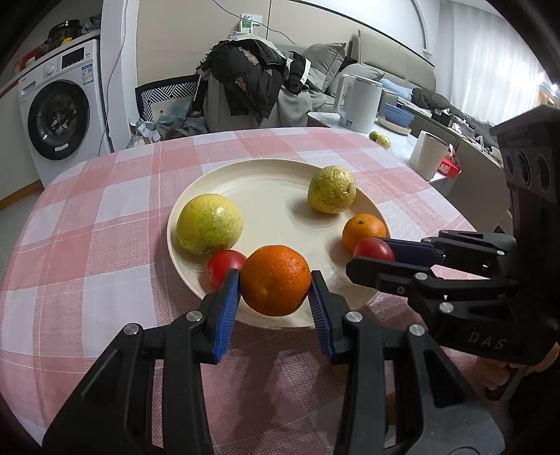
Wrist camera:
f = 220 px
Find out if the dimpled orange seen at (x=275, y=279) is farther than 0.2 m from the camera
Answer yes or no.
No
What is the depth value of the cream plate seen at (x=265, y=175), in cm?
Approximately 25.1 cm
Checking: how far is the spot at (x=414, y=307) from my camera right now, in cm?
Approximately 8.8 cm
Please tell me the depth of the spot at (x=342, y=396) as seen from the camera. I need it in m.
Approximately 0.100 m
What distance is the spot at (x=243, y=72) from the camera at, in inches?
Approximately 31.6 in
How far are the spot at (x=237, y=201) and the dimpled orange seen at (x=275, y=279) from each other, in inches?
Approximately 5.2 in
